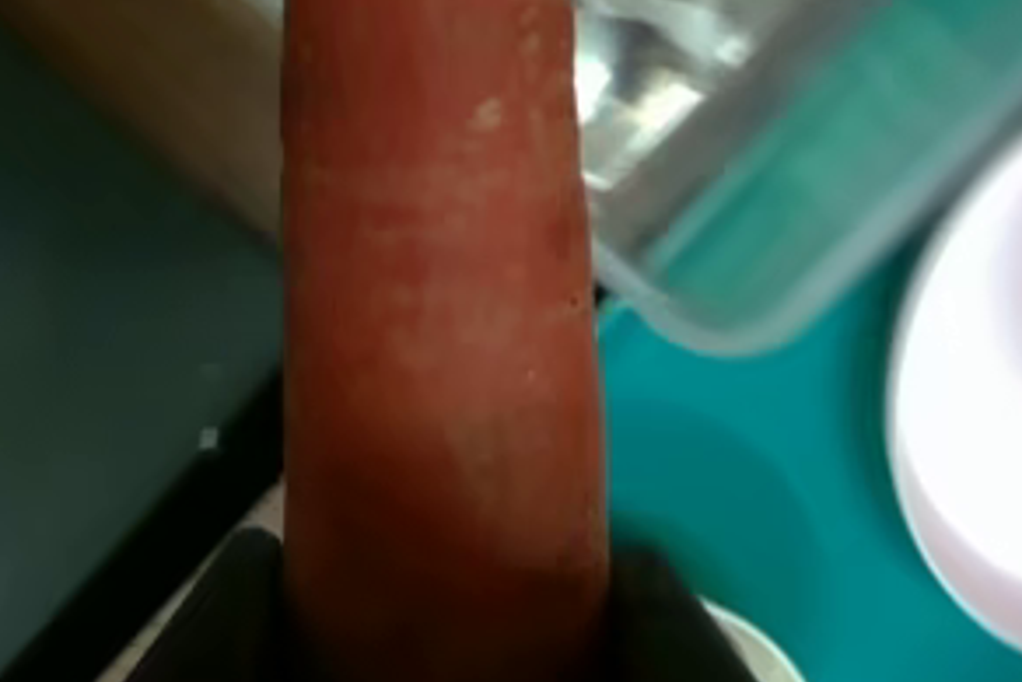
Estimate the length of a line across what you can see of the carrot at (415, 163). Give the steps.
True size: about 2.1 cm
Edge pixels: (284, 165), (578, 162)
Size in pixels = sqrt((578 - 284)^2 + (165 - 162)^2) = 294 px
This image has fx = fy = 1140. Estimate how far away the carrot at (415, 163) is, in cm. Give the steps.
Distance from the camera = focal length * true size / size in pixels = 1140 * 2.1 / 294 = 8.1 cm
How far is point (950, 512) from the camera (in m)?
0.343
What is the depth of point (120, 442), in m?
0.308
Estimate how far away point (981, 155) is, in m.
0.323
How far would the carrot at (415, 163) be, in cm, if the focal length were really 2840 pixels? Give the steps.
Distance from the camera = focal length * true size / size in pixels = 2840 * 2.1 / 294 = 20.3 cm
